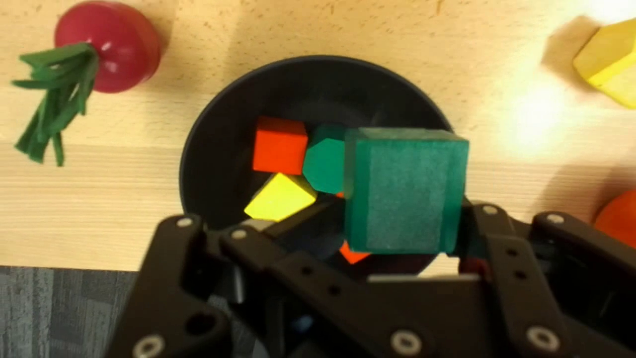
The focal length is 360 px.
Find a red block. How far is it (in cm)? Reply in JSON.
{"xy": [281, 134], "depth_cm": 22.9}
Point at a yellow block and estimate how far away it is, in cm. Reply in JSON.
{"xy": [285, 195], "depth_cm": 24.7}
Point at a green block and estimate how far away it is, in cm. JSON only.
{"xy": [405, 162], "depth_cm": 12.5}
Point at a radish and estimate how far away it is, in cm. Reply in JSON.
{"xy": [105, 56], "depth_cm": 19.5}
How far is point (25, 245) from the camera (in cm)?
32.6
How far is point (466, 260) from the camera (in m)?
0.116
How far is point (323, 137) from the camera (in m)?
0.232
